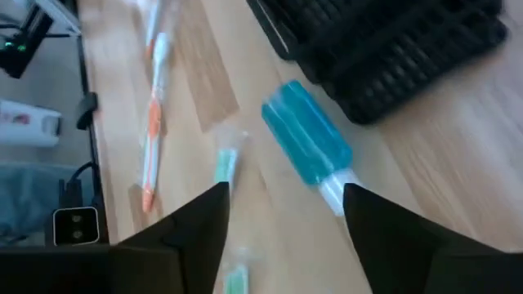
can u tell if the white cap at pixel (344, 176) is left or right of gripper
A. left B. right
B
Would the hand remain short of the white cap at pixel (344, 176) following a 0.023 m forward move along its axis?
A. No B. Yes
B
